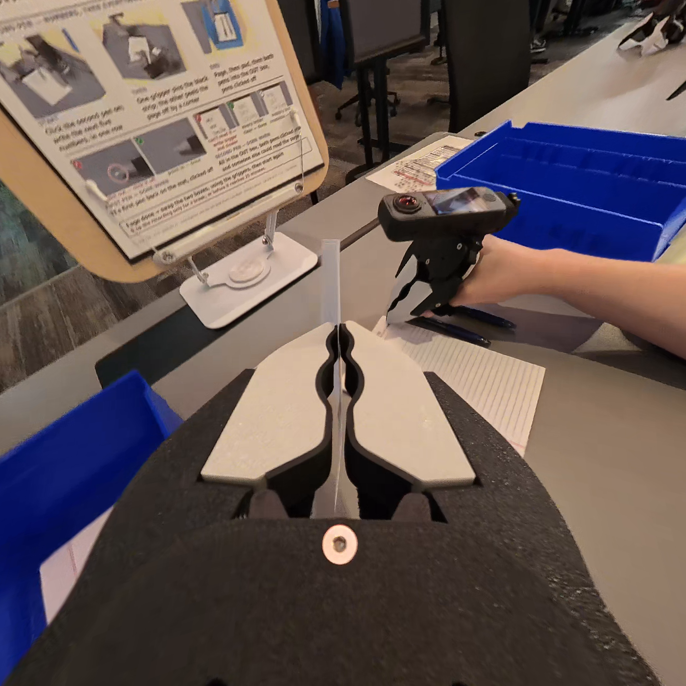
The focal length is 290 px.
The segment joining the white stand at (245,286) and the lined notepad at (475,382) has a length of 387 millimetres.
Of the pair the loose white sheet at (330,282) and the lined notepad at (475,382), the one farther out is the lined notepad.
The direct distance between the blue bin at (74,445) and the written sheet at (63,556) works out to 114 millimetres.
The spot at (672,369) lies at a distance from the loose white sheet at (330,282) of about 399 millimetres.
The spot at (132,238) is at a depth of 324 millimetres.
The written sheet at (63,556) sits 287 millimetres from the camera.
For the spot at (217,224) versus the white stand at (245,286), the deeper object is the white stand at (245,286).
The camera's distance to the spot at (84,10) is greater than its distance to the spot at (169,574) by 216 millimetres.
